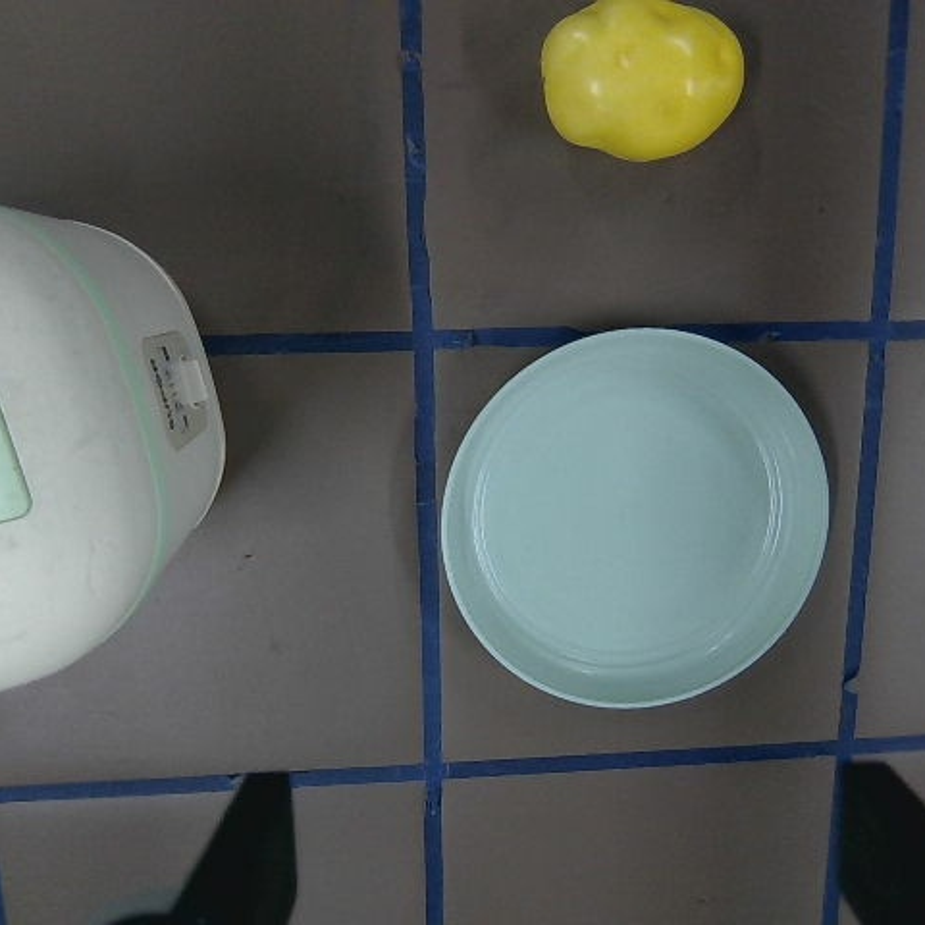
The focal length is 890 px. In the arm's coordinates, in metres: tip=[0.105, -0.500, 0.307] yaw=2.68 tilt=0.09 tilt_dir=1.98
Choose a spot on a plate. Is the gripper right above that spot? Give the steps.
Plate: at (636, 500)
Where the gripper would land: (478, 489)
Offset right in the picture ~ 0.084 m
Offset up in the picture ~ -0.010 m
Picture right, in the arm's axes = (cos(yaw), sin(yaw)) = (cos(2.68), sin(2.68)) = (-0.895, 0.445)
Picture up, in the arm's axes = (-sin(yaw), cos(yaw)) = (-0.445, -0.895)
Move = offset right * picture right + offset up * picture up = 0.084 * (-0.895, 0.445) + (-0.010) * (-0.445, -0.895) = (-0.071, 0.046) m
Target = tip + move = (0.105, -0.500) + (-0.071, 0.046) = (0.034, -0.454) m
Length of the move = sqrt((-0.071)**2 + 0.046**2) = 0.085 m
Lined up (within 0.02 m)? 0.085 >= 0.02, so no
